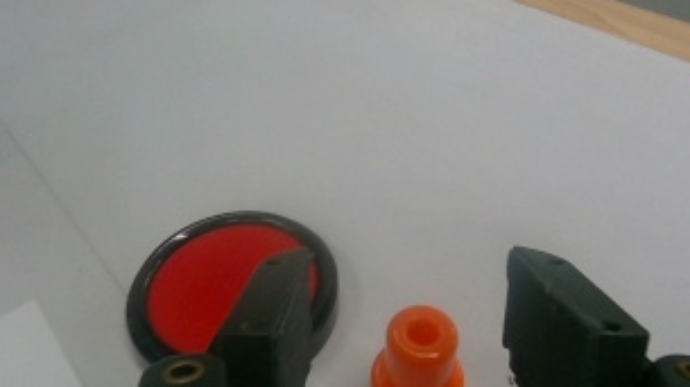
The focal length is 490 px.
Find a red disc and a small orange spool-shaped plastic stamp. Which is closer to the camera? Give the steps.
Red disc: at (202, 277), depth ≈ 16.6 cm
Small orange spool-shaped plastic stamp: at (417, 370), depth ≈ 12.1 cm
Depths: 12.1 < 16.6
Answer: small orange spool-shaped plastic stamp
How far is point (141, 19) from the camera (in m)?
0.323
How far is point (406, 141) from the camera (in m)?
0.232
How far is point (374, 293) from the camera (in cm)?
17.5
